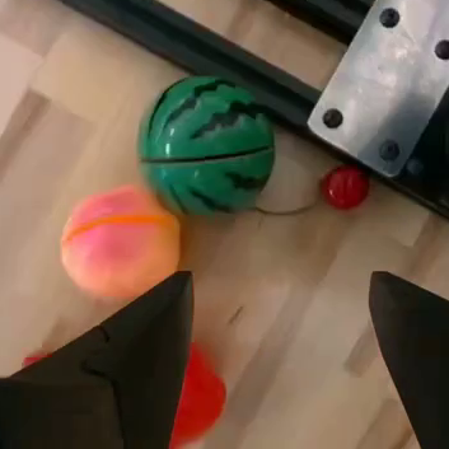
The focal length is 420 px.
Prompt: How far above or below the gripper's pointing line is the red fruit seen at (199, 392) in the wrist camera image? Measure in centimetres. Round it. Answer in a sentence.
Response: That's 8 centimeters down, gripper frame.

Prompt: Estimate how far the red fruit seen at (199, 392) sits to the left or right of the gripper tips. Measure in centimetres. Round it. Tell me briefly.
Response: Around 4 centimeters to the left.

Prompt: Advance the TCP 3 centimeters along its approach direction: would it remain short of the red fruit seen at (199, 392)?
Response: yes

